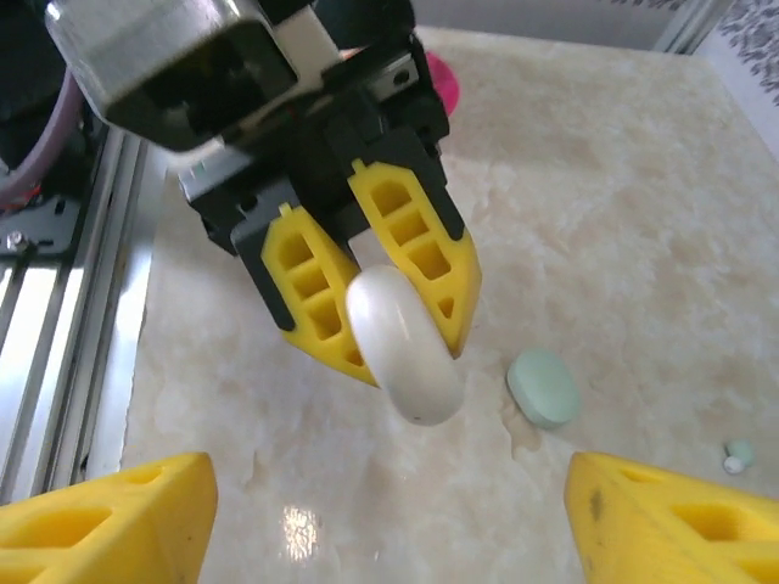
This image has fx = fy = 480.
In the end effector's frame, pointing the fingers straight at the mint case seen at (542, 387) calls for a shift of 4.4 inches to the right and 5.5 inches down.
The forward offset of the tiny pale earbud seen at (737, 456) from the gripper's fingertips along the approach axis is 8.2 inches.
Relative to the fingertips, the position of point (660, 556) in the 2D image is lower.
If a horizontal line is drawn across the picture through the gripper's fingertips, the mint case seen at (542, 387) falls above it.
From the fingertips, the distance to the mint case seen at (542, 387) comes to 11.1 inches.
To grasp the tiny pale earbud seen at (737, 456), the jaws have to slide right.
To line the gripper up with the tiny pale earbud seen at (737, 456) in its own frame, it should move 10.7 inches to the right and 7.9 inches down.
